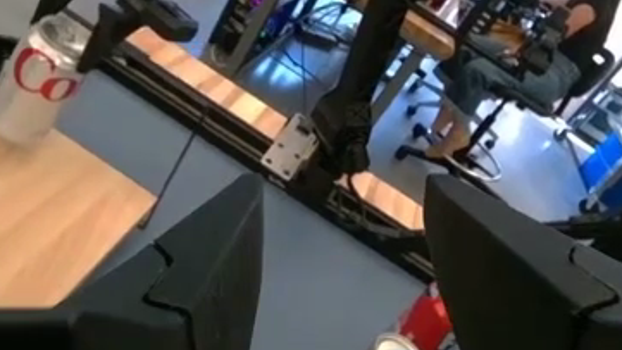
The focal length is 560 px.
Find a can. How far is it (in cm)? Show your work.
Location: (37, 85)
Opposite edges: (9, 61), (70, 99)
Size in the image = √((70 - 9)² + (99 - 61)²) = 72 px
True size ≈ 6.4 cm
Distance = focal length × true size / size in the image = 560 × 6.4 / 72 = 49.8 cm
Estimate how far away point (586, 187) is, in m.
4.010
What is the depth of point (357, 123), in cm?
74.7
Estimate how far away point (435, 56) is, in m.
2.118
